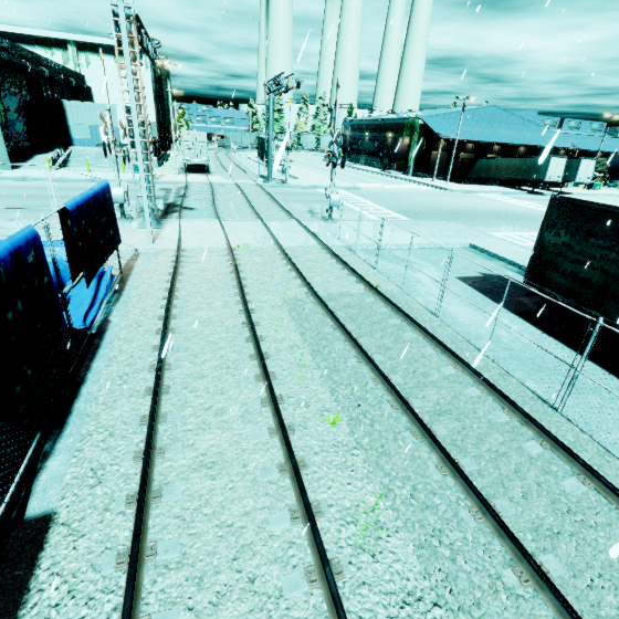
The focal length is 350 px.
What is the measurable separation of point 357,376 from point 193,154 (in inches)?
1458

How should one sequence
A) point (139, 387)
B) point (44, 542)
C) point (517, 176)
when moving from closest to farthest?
point (44, 542) → point (139, 387) → point (517, 176)

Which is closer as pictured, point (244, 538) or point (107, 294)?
point (244, 538)

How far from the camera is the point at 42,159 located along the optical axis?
35313mm

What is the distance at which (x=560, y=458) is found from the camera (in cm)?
606

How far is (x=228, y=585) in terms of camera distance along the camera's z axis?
13.5 ft

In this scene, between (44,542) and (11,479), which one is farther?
(11,479)

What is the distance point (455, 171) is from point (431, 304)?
5157cm

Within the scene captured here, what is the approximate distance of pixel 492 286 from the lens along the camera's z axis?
14.5m

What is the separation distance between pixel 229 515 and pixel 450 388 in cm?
503

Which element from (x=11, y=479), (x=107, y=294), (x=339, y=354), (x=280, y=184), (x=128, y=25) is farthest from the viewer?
(x=280, y=184)

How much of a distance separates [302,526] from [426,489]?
1.97 meters

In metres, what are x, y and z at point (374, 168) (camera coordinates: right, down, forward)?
(11.43, -24.93, 61.59)

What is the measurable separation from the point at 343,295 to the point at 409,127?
165 feet

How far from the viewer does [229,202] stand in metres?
25.9

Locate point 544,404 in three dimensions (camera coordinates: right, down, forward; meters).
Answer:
(4.92, 1.97, 7.47)

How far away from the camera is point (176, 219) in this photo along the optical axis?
19.1 m

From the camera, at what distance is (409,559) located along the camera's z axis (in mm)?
4566

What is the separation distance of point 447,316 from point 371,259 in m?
5.52

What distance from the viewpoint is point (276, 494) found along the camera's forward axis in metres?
5.12

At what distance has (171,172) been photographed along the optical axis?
38656 millimetres

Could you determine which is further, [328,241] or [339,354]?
[328,241]

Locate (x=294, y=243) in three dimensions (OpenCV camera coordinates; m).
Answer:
(-0.69, -3.11, 16.52)
